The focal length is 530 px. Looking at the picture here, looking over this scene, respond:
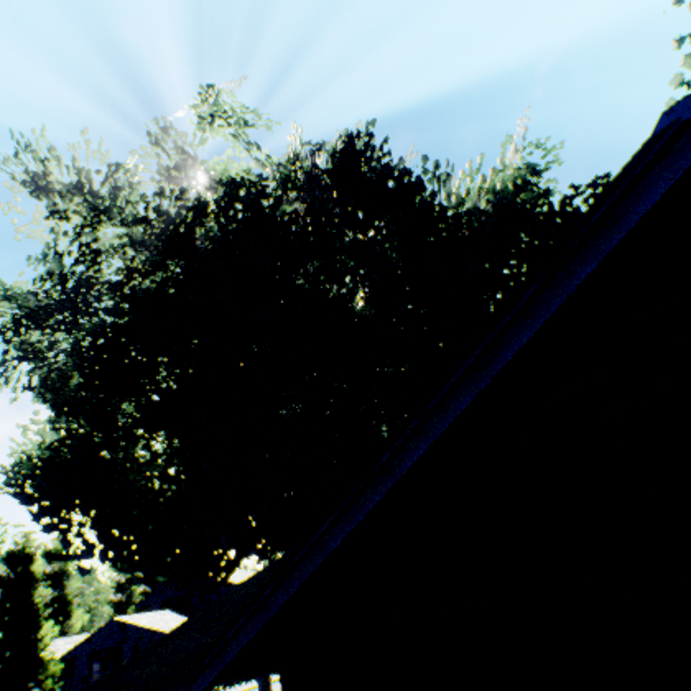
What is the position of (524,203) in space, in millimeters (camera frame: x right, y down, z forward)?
(6880, -5511, 20919)

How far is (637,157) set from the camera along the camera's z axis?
8.51ft

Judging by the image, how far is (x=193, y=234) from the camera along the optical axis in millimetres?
18611

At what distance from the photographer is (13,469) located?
2102cm

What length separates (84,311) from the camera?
15.7 m

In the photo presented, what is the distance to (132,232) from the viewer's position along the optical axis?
18.2 m

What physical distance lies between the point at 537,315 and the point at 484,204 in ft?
63.4

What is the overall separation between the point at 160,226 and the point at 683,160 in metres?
19.4

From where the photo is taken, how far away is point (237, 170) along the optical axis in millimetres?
21273

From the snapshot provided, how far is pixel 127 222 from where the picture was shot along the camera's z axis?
18.0m

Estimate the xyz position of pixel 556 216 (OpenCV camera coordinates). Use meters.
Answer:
(6.89, -4.22, 17.71)

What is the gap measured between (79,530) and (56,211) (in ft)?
36.2

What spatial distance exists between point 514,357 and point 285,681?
4.15m

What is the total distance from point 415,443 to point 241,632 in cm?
288

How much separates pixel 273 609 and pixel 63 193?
17802 millimetres

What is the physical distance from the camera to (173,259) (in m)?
18.2

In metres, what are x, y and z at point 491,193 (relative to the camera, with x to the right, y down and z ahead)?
(5.62, -5.91, 20.93)

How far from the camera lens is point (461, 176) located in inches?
794
